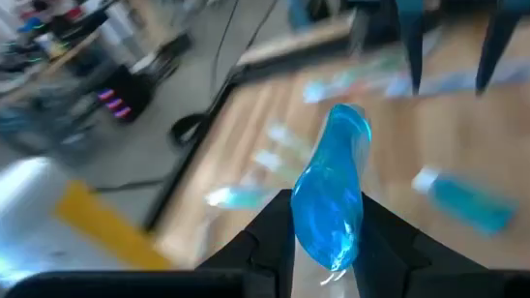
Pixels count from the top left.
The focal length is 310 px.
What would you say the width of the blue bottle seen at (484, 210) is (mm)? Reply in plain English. From the image, the width of the blue bottle seen at (484, 210) is estimated at 37 millimeters.
